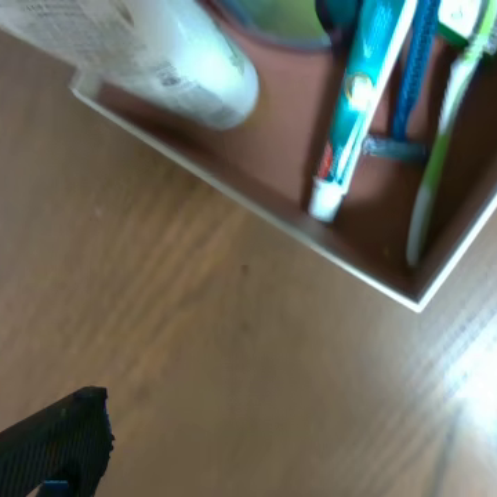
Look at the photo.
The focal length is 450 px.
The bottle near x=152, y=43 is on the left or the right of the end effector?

left

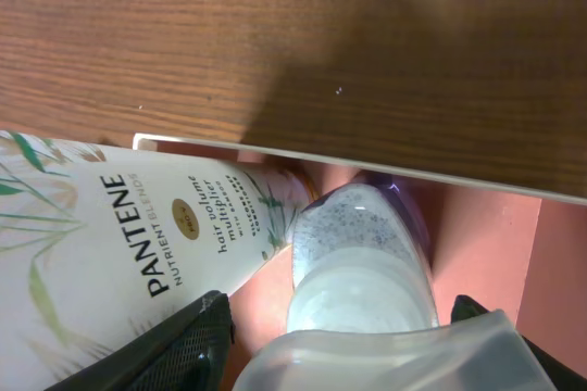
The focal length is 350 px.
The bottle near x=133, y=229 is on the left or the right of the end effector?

left

